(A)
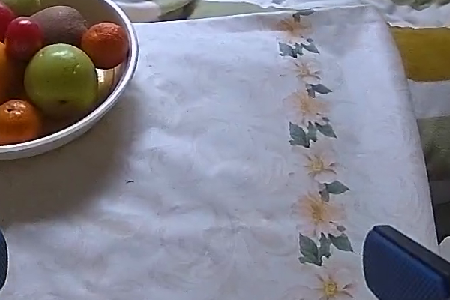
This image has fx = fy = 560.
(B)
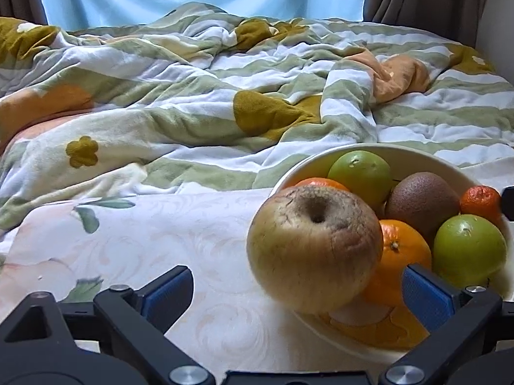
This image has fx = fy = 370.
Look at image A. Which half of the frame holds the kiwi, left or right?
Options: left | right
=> left
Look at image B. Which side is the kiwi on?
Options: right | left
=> right
